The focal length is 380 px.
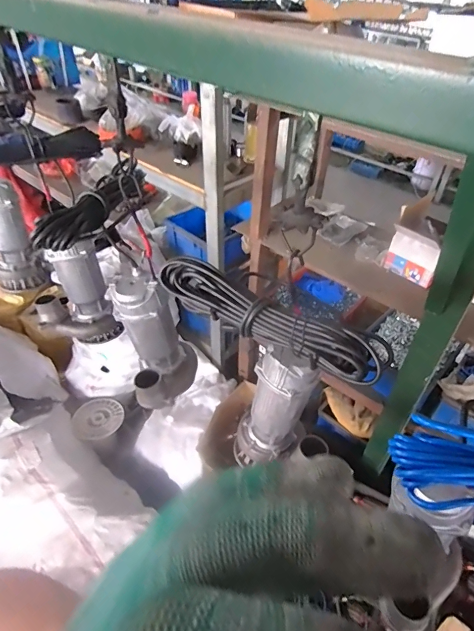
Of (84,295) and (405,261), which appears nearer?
(405,261)

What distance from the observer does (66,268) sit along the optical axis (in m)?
1.20

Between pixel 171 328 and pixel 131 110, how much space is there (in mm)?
986

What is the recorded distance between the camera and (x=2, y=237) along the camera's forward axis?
143.9cm

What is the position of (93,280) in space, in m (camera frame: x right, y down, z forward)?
(-0.450, -0.110, 1.262)

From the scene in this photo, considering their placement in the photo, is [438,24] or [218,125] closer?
[438,24]

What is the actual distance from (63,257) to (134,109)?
0.72m

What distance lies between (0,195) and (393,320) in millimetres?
1481

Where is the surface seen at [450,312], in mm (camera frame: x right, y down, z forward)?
(509, -6, 851)

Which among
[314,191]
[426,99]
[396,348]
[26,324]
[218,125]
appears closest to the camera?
[426,99]

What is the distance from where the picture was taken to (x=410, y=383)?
995mm

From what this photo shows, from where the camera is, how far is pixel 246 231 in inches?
50.82

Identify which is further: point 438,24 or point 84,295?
point 84,295

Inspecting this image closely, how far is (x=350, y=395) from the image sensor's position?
1.48m

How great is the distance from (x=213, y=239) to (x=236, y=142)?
43.0 centimetres

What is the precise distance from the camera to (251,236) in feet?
4.21

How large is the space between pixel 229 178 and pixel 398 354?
33.55 inches

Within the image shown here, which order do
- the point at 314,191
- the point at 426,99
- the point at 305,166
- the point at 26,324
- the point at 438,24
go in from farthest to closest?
the point at 26,324 > the point at 314,191 > the point at 438,24 > the point at 305,166 > the point at 426,99

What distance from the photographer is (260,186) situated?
1.16 meters

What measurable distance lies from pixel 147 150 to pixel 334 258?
0.92 m

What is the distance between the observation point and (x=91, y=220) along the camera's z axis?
0.78m

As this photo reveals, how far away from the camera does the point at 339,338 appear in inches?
20.00

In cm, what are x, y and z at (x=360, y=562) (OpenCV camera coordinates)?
(2.7, 5.4, 7.9)
